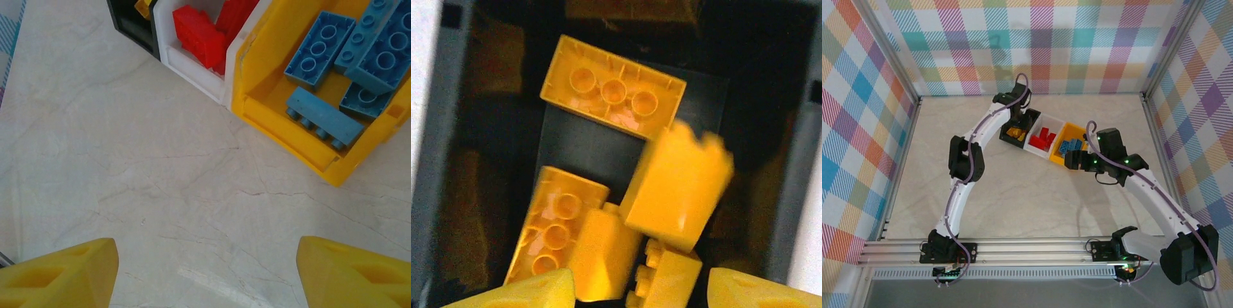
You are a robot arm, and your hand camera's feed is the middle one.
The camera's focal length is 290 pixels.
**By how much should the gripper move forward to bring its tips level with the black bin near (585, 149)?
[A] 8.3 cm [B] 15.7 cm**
[A]

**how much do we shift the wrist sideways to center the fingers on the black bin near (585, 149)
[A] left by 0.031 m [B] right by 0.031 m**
[A]

